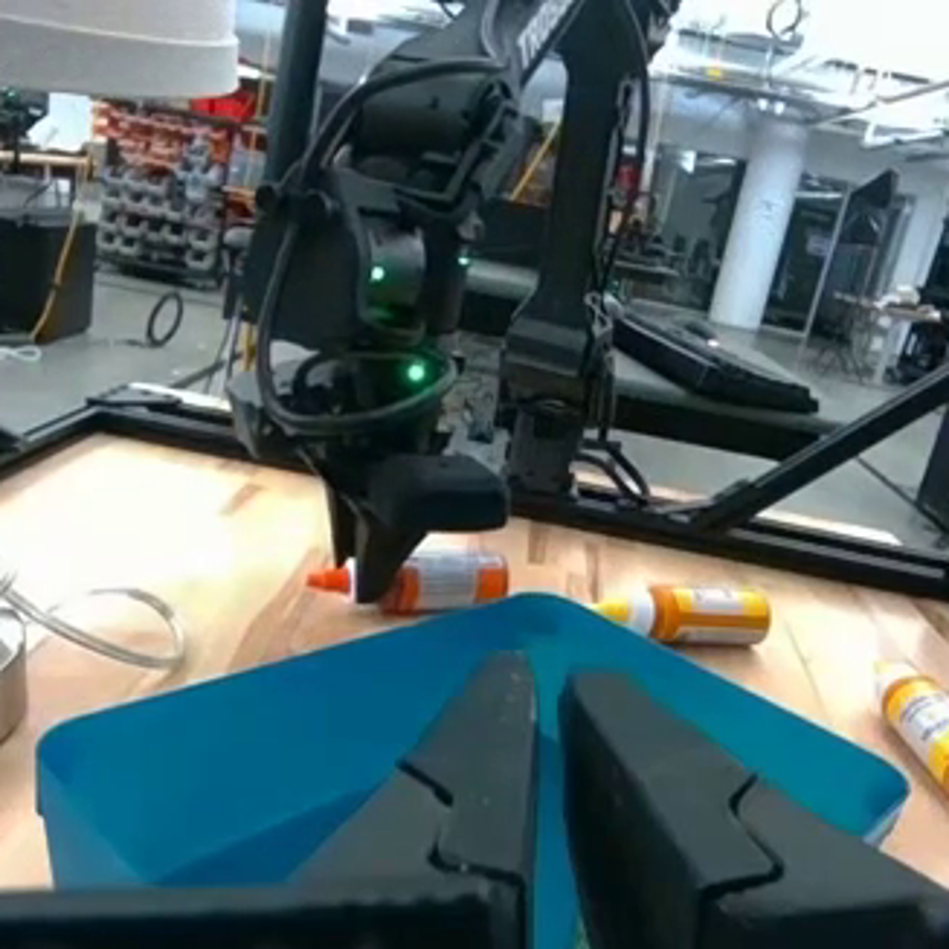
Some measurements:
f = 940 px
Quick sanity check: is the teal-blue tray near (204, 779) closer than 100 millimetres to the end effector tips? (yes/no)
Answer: No
